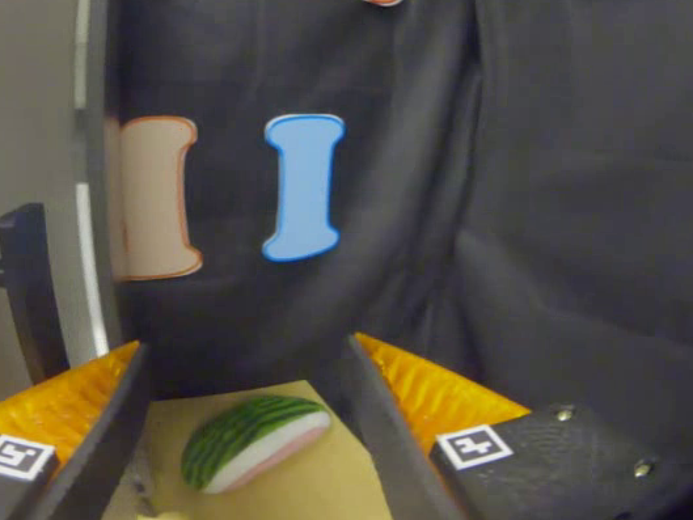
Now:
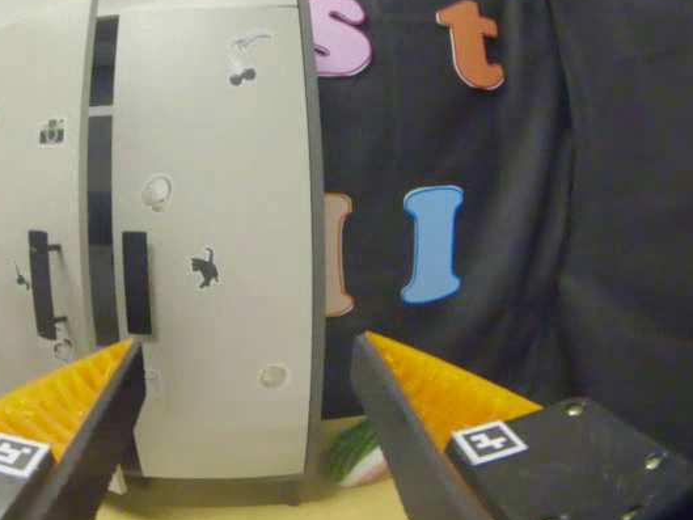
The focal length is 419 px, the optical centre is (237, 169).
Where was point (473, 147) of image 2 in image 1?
[357, 70]
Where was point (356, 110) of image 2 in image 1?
[210, 14]
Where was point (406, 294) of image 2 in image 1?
[269, 248]
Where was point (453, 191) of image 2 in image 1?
[331, 122]
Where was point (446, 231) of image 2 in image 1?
[320, 171]
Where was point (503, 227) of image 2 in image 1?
[392, 171]
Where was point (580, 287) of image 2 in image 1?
[484, 247]
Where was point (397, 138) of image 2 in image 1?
[259, 53]
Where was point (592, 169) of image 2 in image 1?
[504, 113]
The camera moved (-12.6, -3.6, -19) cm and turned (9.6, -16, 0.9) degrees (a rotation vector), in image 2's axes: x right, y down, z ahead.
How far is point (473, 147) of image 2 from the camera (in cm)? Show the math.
Match in image 1: (357, 70)
Lens distortion: too large to triangulate
Depth by eye ≈ 91.5 cm
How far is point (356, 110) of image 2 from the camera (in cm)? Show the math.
Match in image 1: (210, 14)
Lens distortion: too large to triangulate
Depth by eye ≈ 91.0 cm
